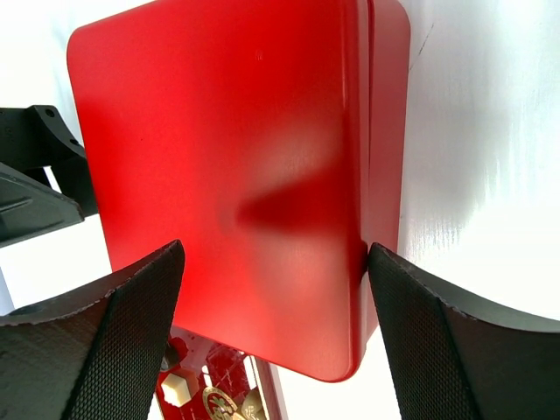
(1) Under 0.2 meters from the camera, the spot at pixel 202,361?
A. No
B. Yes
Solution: A. No
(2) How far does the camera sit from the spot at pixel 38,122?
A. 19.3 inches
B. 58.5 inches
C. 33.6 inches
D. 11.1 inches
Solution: D. 11.1 inches
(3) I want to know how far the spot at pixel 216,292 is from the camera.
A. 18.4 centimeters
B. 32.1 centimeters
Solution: A. 18.4 centimeters
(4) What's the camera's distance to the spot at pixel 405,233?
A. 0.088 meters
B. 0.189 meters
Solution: B. 0.189 meters
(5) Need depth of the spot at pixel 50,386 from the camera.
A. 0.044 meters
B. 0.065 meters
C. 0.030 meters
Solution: B. 0.065 meters
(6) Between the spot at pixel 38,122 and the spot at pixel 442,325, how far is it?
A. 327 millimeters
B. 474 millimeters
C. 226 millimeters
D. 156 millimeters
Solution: A. 327 millimeters
